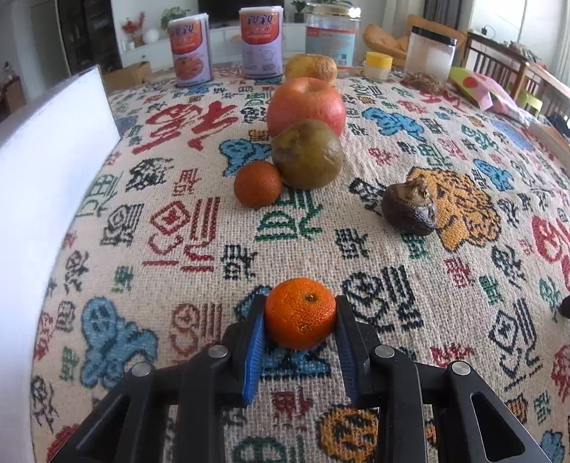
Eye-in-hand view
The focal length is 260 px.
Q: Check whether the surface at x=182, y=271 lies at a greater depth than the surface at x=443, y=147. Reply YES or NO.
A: NO
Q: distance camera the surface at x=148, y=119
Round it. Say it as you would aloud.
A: twenty-eight centimetres
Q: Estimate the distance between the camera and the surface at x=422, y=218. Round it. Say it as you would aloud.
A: fourteen centimetres
